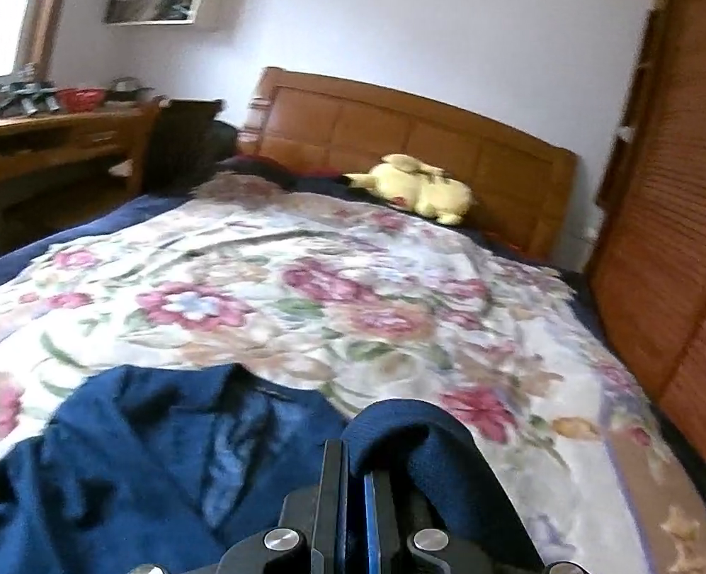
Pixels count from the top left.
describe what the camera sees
A gripper is at a dark blue jacket on a flowery bedspread, with a yellow plush toy by the wooden headboard, a desk on the left and a wooden wardrobe on the right.

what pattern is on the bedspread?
large multicoloured flowers with leaves

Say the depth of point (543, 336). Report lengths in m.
approx. 0.92 metres

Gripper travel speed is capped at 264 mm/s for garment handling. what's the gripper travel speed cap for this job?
The cap is 264 mm/s.

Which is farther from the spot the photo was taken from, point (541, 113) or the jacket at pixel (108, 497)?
point (541, 113)

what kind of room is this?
It's a bedroom.

